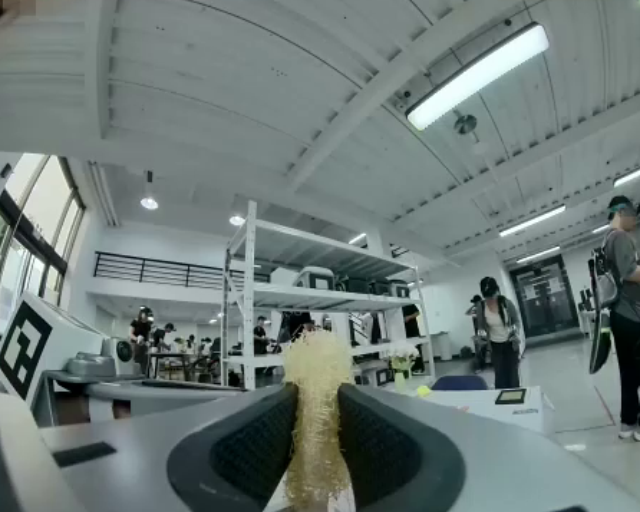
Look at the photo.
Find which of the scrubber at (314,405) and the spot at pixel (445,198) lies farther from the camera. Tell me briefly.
That's the spot at pixel (445,198).
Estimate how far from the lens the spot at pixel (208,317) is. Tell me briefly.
I'd say 510 cm.
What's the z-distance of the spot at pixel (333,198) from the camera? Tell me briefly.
That's 286 cm.
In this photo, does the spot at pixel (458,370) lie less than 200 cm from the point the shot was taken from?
no
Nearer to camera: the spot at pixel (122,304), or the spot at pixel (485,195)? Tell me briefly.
Looks like the spot at pixel (485,195).
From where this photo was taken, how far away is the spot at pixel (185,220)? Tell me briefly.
Estimated at 373 cm.
